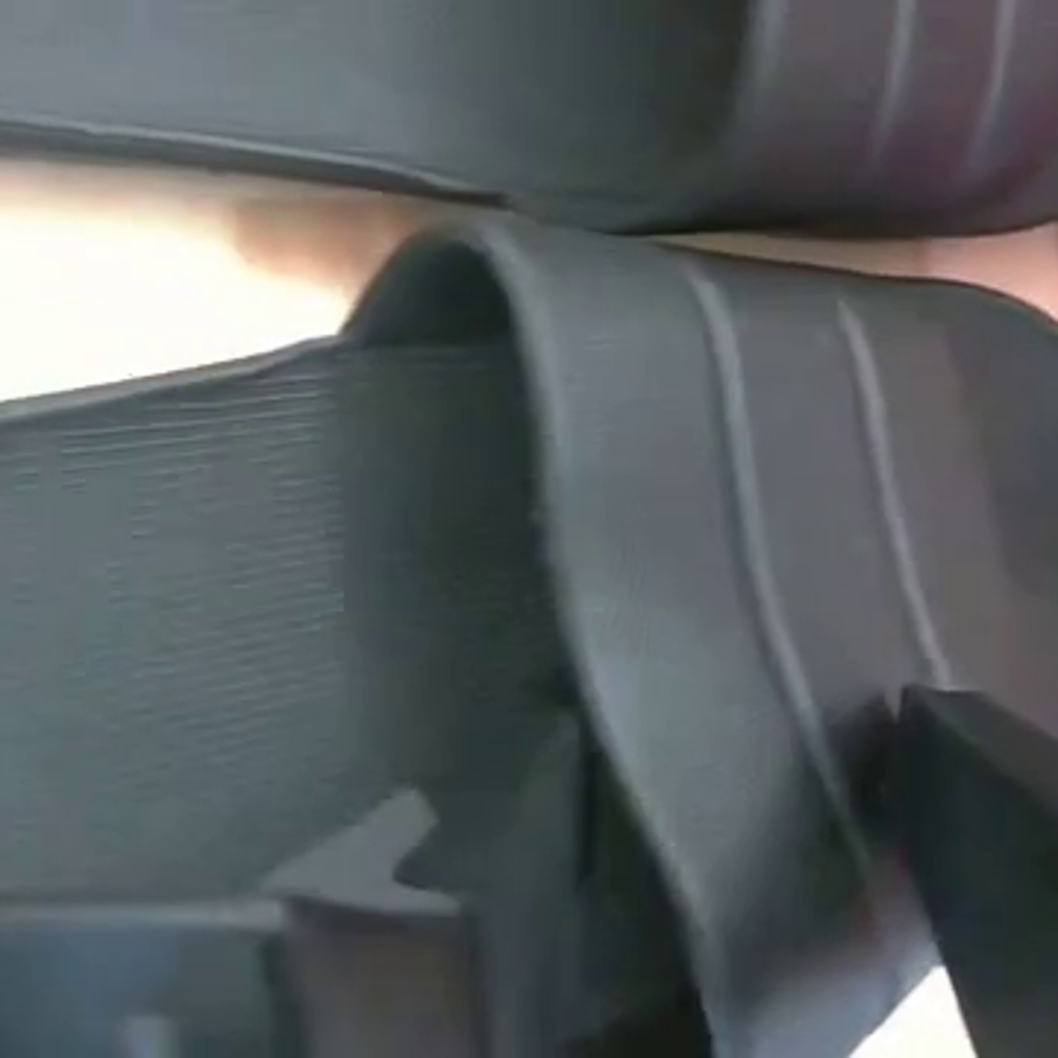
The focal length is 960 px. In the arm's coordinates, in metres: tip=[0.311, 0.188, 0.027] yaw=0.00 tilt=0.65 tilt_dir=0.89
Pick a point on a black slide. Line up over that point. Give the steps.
Black slide: at (997, 151)
Going straight down, the gripper lands at: (745, 695)
Offset right in the picture ≈ 0.045 m
Offset up in the picture ≈ 0.079 m
Picture right, in the arm's axes = (cos(yaw), sin(yaw)) = (cos(0.00), sin(0.00)) = (1.000, 0.000)
Picture up, in the arm's axes = (-sin(yaw), cos(yaw)) = (0.000, 1.000)
Move = offset right × picture right + offset up × picture up = 0.045 × (1.000, 0.000) + 0.079 × (0.000, 1.000) = (0.045, 0.079) m
Target = tip + move = (0.311, 0.188) + (0.045, 0.079) = (0.356, 0.267) m
Length of the move = √(0.045² + 0.079²) = 0.091 m
Lined up already (within 0.02 m)? 0.091 ≥ 0.02, so no
